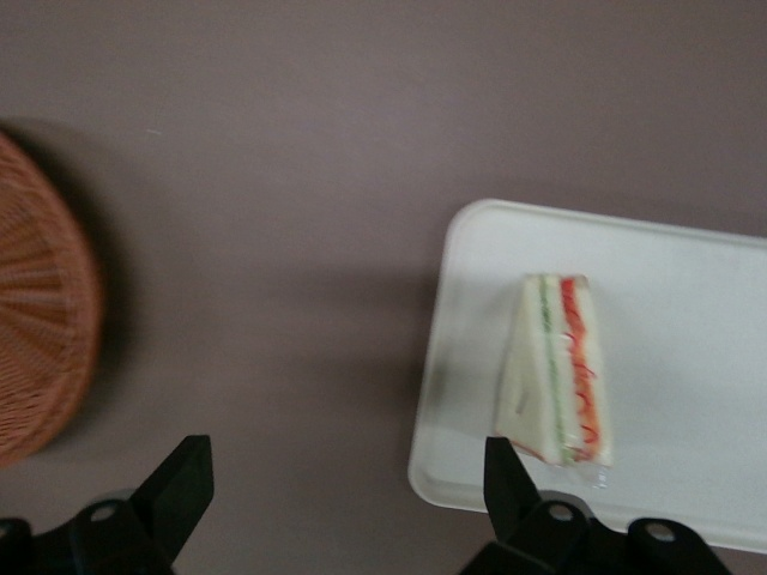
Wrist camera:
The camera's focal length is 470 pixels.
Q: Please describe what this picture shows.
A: A wrapped sandwich rests on a white tray, with part of a round woven basket to the left and two black gripper fingers at the bottom edge.
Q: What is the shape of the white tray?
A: Rectangular with rounded corners
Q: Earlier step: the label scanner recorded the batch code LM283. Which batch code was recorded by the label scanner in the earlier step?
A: The recorded batch code was LM283.
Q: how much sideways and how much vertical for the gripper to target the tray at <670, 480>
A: right: 26.2 cm / down: 15.0 cm
